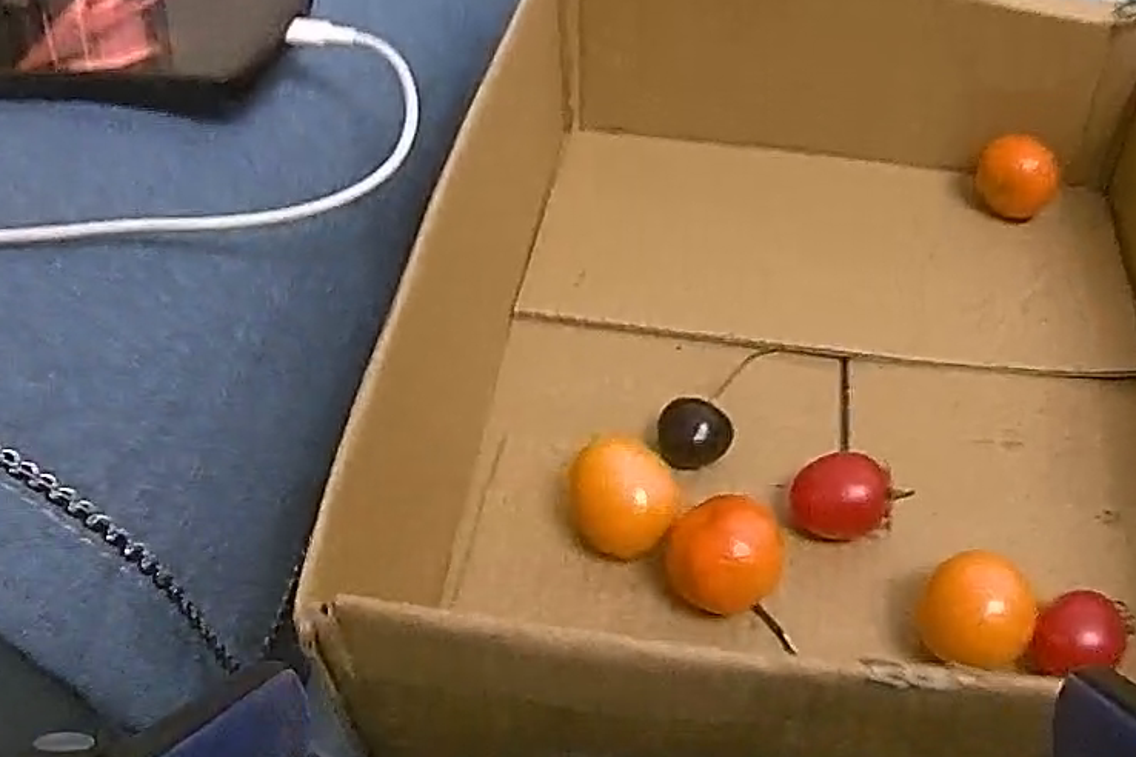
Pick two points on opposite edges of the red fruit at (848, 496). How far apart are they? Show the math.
Real size ≈ 3.5 cm
Endpoints: (788, 496), (892, 496)
Apparent size = 892 − 788 = 104 px
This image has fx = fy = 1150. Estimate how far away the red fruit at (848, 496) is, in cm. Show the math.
Depth = focal length × real size / apparent size = 1150 × 3.5 / 104 = 38.7 cm
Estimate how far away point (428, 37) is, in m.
0.431
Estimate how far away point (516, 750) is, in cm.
28.4
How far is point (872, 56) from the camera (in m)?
0.498
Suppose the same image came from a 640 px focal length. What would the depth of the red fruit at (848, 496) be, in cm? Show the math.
Depth = focal length × real size / apparent size = 640 × 3.5 / 104 = 21.5 cm
